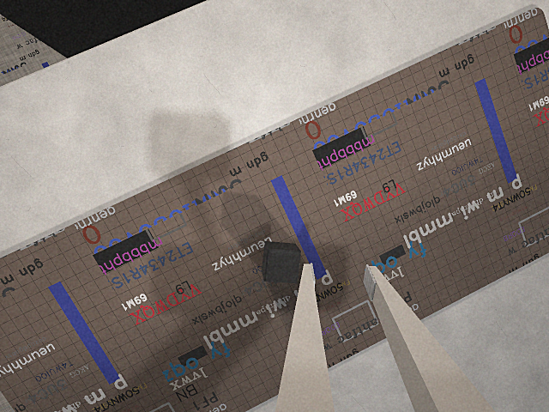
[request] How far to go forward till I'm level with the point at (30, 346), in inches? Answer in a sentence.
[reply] The along-axis distance from the fingertips to the point at (30, 346) works out to 1.9 in.
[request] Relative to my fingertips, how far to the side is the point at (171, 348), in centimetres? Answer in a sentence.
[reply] The side-to-side move that centers the gripper on the point at (171, 348) is 12.7 cm left.
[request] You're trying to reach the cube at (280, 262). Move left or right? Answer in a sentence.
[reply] For alignment with the cube at (280, 262), the direction of travel is left.
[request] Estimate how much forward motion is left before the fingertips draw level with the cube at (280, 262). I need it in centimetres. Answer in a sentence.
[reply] Counting only the direction the gripper points, the cube at (280, 262) is ahead of the jaw tips by 7.3 cm.
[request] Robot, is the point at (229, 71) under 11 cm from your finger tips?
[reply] No.
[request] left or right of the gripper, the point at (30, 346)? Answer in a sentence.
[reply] From the hand's current position, the point at (30, 346) is to the left.
